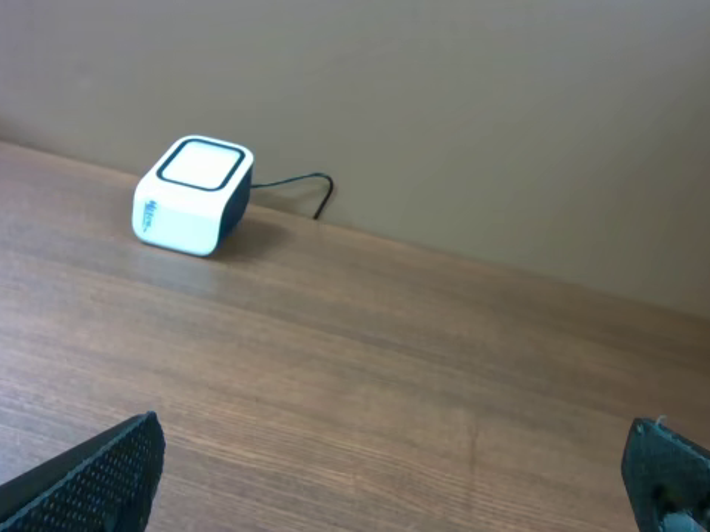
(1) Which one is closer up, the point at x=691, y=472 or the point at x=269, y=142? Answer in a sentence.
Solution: Between the point at x=691, y=472 and the point at x=269, y=142, the one closer to the camera is the point at x=691, y=472.
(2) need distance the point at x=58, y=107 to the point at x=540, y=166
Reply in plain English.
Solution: Straight-line distance, the point at x=58, y=107 to the point at x=540, y=166: 61.1 centimeters.
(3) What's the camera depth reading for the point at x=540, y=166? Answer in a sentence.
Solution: From where the picture was taken, the point at x=540, y=166 is about 55.4 centimeters away.
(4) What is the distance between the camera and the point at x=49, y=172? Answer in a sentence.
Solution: From the lens, the point at x=49, y=172 is about 61.2 centimeters away.
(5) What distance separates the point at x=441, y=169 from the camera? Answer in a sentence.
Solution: The depth of the point at x=441, y=169 is 57.8 centimeters.
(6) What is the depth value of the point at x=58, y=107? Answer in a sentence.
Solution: From the viewpoint of this photo, the point at x=58, y=107 is 64.0 centimeters away.
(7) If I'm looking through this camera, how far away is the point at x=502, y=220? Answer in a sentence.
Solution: The camera sees the point at x=502, y=220 at a depth of 59.1 centimeters.
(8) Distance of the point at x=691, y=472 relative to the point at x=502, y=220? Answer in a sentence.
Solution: The estimated distance from the point at x=691, y=472 to the point at x=502, y=220 is 54.5 centimeters.
